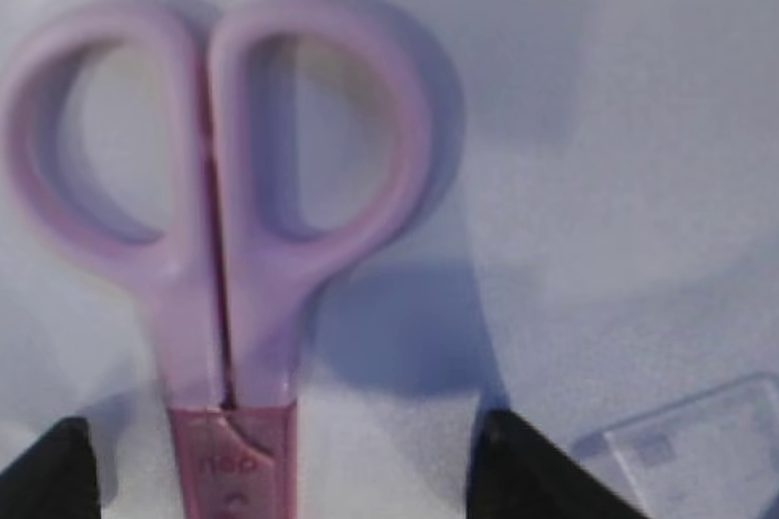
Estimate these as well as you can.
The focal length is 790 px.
how far left-right is the scissors relative to the hand
Use inches.
0.3 inches left.
What's the depth of the scissors in this frame, in inches?
Approx. 4.2 inches.
Where does the scissors lie vertically with respect to the gripper's line of approach, according to the wrist camera, in inches?
1.1 inches up.
